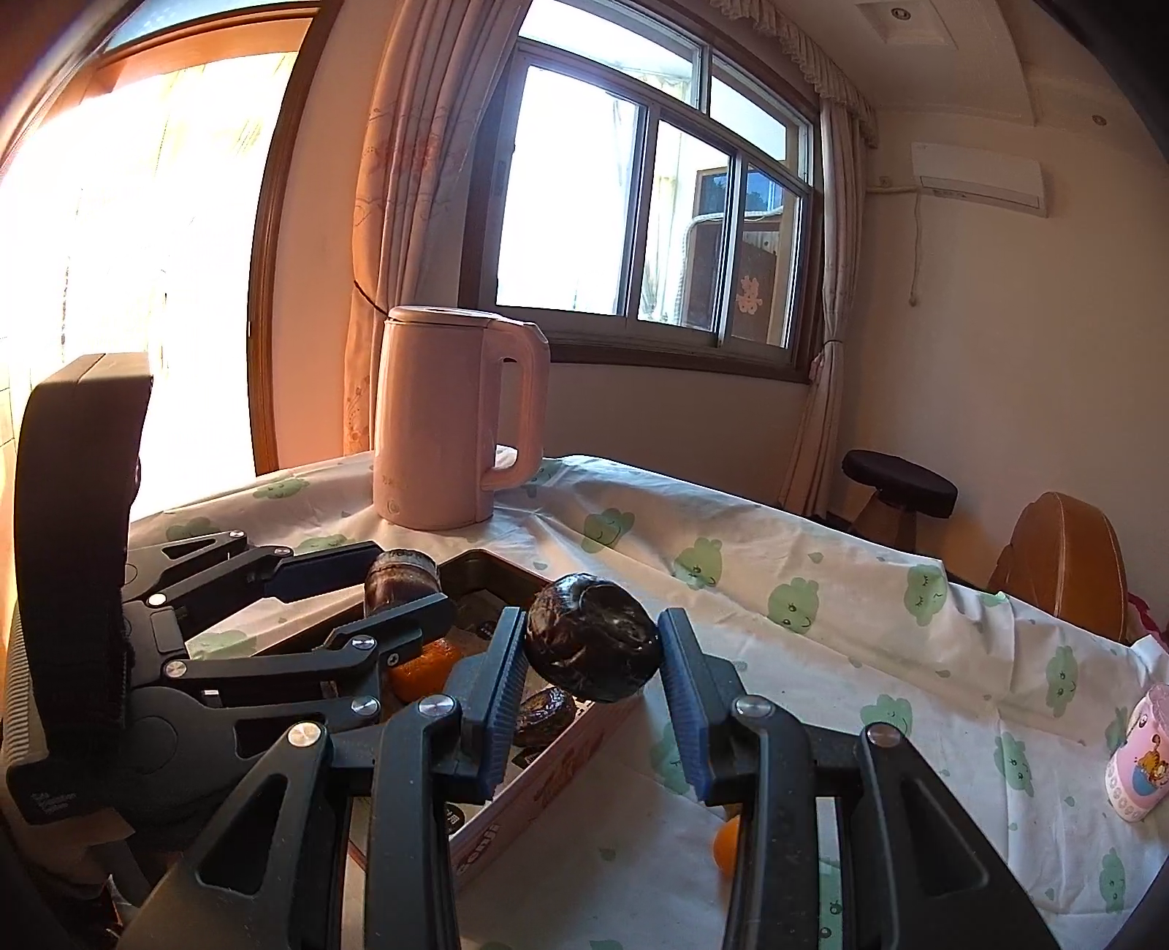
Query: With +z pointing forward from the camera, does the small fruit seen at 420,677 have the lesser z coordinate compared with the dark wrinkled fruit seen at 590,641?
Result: no
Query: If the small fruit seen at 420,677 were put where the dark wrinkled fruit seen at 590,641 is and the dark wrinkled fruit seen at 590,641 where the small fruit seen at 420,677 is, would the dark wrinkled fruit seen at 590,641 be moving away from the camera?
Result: yes
